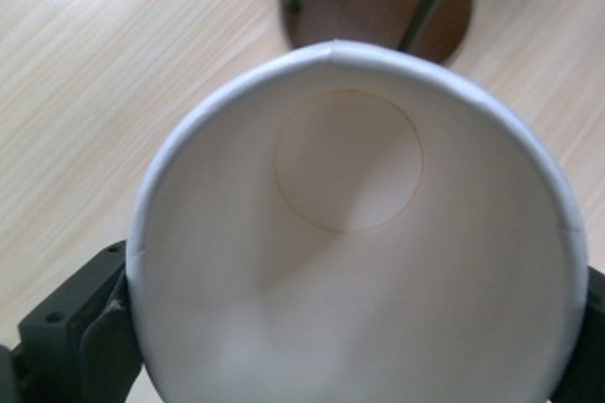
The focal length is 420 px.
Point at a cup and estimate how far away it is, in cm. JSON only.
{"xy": [348, 287], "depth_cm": 11.0}
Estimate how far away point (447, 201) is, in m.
0.10
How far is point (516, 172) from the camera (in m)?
0.07
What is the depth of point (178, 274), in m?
0.09
